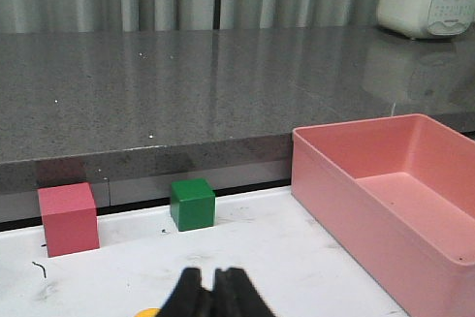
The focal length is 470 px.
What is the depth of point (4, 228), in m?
0.603
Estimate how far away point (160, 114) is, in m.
0.702
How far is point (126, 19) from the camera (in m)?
1.139
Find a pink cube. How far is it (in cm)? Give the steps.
Location: (66, 206)
Endpoints: (64, 185), (75, 252)
Span in pixels = √((75 − 64)² + (252 − 185)²) = 68 px
Physical span ≈ 8.1 cm
Distance = focal length × physical span ÷ span in pixels = 470 × 8.1 ÷ 68 = 56.0 cm
